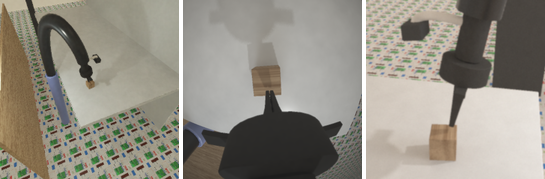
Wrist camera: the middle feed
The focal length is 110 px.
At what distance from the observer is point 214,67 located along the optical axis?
0.664 feet

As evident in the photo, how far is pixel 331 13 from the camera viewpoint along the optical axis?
167 millimetres

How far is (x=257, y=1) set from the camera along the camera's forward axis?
0.160 metres

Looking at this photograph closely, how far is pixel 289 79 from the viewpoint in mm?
211

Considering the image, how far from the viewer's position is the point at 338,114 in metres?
0.243

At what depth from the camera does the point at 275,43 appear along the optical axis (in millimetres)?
189

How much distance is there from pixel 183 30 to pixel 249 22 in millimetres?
185

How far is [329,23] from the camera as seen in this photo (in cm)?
17.5

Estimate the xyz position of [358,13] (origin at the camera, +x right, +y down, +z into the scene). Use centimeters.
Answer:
(23.9, -17.7, 16.2)

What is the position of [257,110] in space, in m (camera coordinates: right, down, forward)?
(-0.032, 0.047, 0.233)

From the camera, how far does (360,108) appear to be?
1043mm

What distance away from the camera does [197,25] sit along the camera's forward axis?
0.170 metres

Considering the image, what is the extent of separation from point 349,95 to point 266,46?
240mm

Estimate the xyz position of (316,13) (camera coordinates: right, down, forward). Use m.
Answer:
(0.101, -0.153, 0.168)
